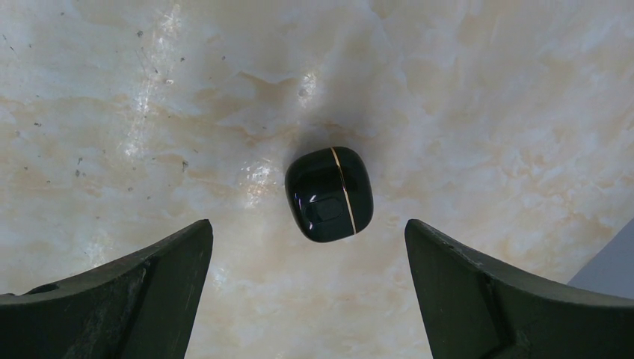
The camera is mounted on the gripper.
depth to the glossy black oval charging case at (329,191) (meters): 0.166
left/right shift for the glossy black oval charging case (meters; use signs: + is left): -0.010
